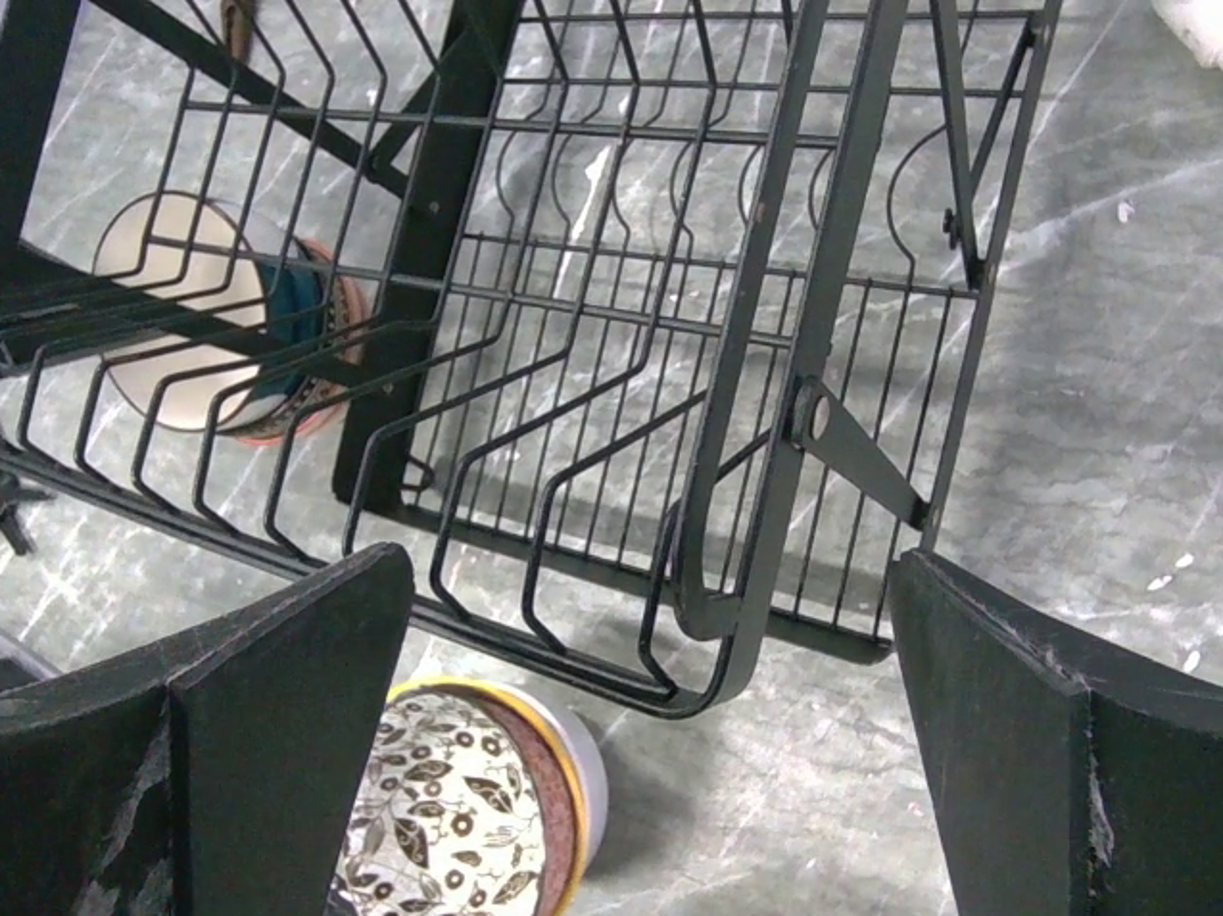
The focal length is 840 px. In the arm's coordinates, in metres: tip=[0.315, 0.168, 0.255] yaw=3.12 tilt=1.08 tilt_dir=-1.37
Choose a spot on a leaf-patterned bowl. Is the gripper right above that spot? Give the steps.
Leaf-patterned bowl: at (442, 863)
Spot straight below the gripper: (883, 580)
Gap right in the image ~ -0.196 m
Gap up in the image ~ -0.129 m
Image right, in the arm's axes = (cos(yaw), sin(yaw)) = (cos(3.12), sin(3.12)) = (-1.000, 0.022)
Image up, in the arm's axes = (-sin(yaw), cos(yaw)) = (-0.022, -1.000)
Move = gap right * image right + gap up * image up = -0.196 * (-1.000, 0.022) + (-0.129) * (-0.022, -1.000) = (0.199, 0.125) m
New position = tip + move = (0.315, 0.168) + (0.199, 0.125) = (0.514, 0.293) m
Distance to move = sqrt(0.199**2 + 0.125**2) = 0.235 m
Lined up (within 0.02 m)? 0.235 >= 0.02, so no
